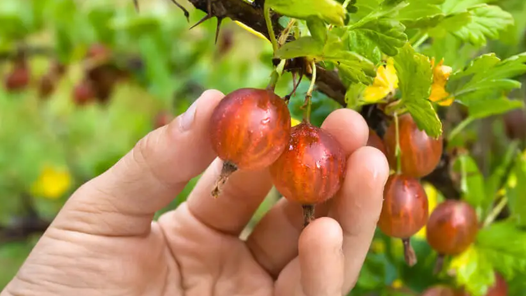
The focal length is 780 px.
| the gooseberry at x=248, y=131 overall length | 3.3 cm |
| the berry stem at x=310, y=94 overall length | 1.9 cm |
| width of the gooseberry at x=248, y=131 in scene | 2.2 cm |
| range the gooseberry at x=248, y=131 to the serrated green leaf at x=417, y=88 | 5.3 cm |
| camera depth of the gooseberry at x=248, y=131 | 20.9 cm |
